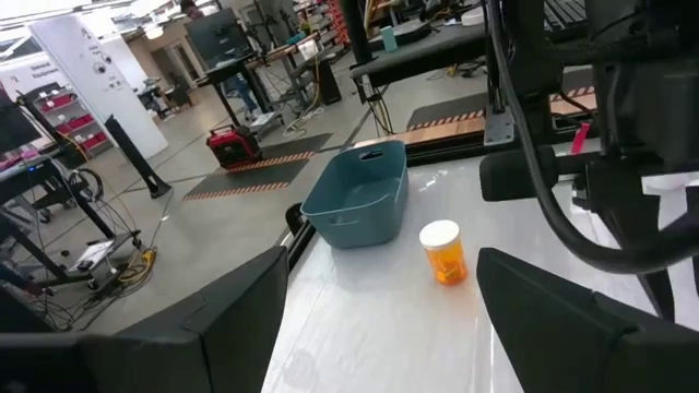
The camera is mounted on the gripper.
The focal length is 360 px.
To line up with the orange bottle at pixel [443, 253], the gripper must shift right.
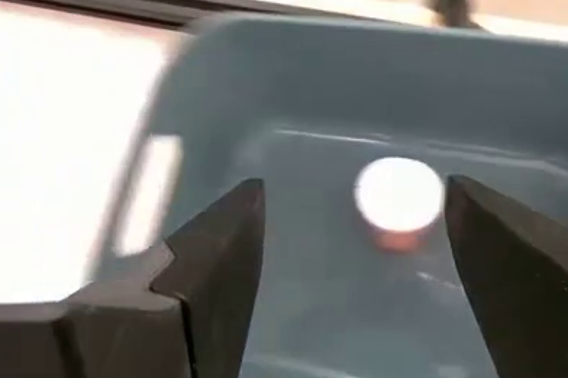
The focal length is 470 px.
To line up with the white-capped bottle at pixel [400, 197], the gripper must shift right.
